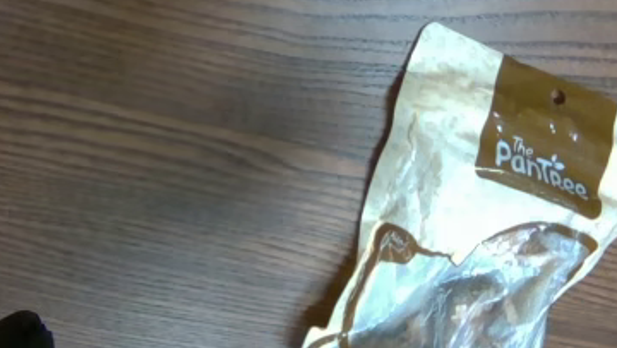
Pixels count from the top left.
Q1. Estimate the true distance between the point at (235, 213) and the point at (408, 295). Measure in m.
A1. 0.098 metres

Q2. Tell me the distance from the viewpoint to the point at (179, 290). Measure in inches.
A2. 11.8 inches

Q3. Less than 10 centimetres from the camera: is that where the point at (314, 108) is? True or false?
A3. false

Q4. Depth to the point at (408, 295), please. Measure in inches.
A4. 11.2 inches

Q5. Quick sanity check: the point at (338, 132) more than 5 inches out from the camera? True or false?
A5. true

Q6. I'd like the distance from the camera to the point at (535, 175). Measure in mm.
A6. 263 millimetres

